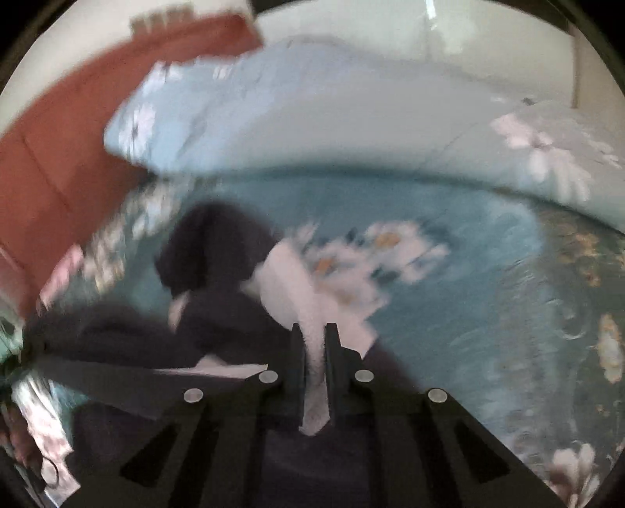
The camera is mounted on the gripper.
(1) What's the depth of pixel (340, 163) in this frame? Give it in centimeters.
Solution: 35.2 centimeters.
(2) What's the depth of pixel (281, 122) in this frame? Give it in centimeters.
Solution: 42.0 centimeters.
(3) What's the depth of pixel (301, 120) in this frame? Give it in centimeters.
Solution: 40.0 centimeters.
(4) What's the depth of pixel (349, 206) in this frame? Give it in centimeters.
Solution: 30.8 centimeters.
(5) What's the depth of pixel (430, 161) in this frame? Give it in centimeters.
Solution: 28.4 centimeters.
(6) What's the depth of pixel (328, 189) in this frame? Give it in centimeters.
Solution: 34.0 centimeters.
